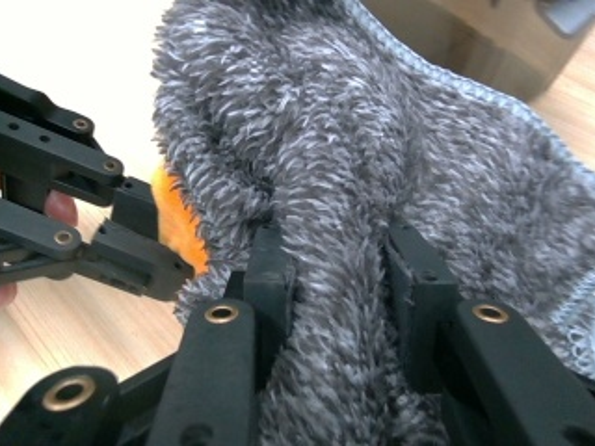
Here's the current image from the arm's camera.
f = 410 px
The distance separating the surface at 374,428 and the grey cloth seen at 370,140 is roughly 0.061 m.
In this image, the depth of the surface at 317,270 is roughly 0.082 m.
Between the surface at 12,26 and the surface at 374,428, the one lying at greater depth is the surface at 12,26.
The actual distance between the surface at 231,93 and the surface at 317,270 is close to 0.045 m.
Along the camera's viewing axis, the grey cloth seen at 370,140 is 0.094 m out.
The surface at 231,93 lies at roughly 0.093 m from the camera.
The surface at 105,157 is more remote from the camera than the surface at 287,49 by 0.056 m.
The depth of the surface at 237,119 is 0.093 m.
